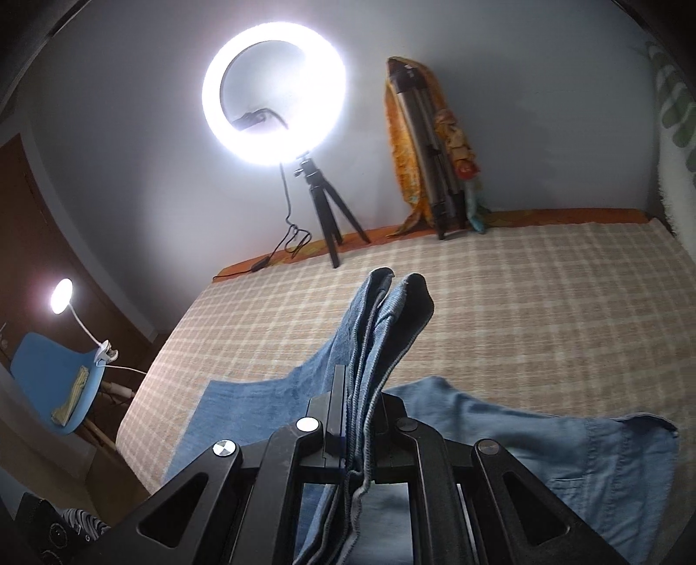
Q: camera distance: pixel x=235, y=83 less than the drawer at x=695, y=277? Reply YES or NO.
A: No drawer visible
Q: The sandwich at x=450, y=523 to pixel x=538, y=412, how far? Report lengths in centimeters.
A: Not in this picture
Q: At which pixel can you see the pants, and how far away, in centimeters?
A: x=543, y=456, 14.1 cm
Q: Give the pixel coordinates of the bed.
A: x=522, y=296
